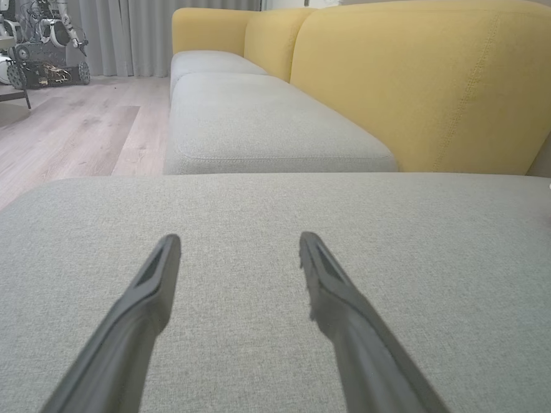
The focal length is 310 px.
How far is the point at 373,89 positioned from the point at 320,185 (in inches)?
24.05

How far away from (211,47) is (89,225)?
2759 mm

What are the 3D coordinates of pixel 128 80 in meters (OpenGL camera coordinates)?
(-1.564, 1.355, -3.099)

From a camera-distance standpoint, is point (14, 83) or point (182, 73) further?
point (14, 83)

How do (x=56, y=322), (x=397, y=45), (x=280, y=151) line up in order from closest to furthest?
(x=56, y=322)
(x=280, y=151)
(x=397, y=45)

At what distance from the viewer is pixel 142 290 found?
75 mm

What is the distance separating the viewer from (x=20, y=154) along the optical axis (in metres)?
1.320

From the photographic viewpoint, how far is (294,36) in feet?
5.287

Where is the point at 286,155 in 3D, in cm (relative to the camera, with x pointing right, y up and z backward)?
(2.2, 11.6, -69.8)

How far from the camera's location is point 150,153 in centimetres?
147.6

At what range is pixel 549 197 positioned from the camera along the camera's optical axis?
1.768ft

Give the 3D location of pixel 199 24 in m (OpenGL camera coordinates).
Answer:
(-0.653, 1.575, -2.579)

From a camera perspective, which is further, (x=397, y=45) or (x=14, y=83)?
(x=14, y=83)

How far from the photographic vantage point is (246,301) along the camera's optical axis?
26.5 centimetres

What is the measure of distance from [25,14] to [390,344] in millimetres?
3897

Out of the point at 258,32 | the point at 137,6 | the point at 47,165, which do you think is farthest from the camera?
the point at 137,6

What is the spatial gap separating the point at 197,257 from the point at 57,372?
0.149 m

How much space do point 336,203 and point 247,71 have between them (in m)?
1.595

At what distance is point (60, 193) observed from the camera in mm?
403

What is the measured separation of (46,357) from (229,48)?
2.904 m

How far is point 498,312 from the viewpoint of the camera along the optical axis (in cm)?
29.2

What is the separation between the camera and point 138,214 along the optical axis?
36.4cm

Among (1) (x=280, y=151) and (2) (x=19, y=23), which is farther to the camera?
(2) (x=19, y=23)
